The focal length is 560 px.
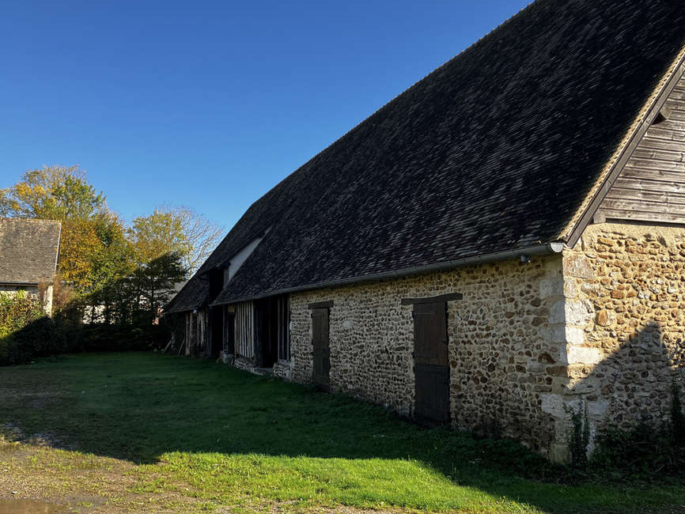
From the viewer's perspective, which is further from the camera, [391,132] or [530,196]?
[391,132]

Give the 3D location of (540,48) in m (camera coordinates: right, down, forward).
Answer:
(4.04, -4.25, 11.41)

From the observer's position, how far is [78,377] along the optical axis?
17862 millimetres

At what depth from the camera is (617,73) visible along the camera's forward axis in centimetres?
815

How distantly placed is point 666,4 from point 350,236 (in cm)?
743

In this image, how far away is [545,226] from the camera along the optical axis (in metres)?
6.93

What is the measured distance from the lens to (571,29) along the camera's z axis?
10.7m

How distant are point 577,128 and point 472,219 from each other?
6.43ft

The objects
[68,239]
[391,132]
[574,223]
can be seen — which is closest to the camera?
[574,223]

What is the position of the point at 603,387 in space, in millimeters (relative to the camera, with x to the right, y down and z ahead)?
(3260, 1632, 6977)

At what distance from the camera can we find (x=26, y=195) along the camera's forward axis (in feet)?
126

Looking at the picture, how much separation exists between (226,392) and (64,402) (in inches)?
143

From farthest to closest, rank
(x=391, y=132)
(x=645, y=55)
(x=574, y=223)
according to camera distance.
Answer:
(x=391, y=132), (x=645, y=55), (x=574, y=223)

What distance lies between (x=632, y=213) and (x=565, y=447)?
10.4 feet

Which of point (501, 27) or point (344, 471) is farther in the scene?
point (501, 27)

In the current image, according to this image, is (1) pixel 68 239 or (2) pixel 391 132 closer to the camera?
(2) pixel 391 132

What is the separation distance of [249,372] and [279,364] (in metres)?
2.53

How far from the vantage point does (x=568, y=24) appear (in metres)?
11.1

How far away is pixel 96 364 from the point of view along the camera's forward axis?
22997mm

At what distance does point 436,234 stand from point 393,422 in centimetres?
336

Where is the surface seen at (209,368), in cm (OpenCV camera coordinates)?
(-490, 409, 2070)

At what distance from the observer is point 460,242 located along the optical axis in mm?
8427

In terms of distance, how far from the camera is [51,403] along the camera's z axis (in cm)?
1244
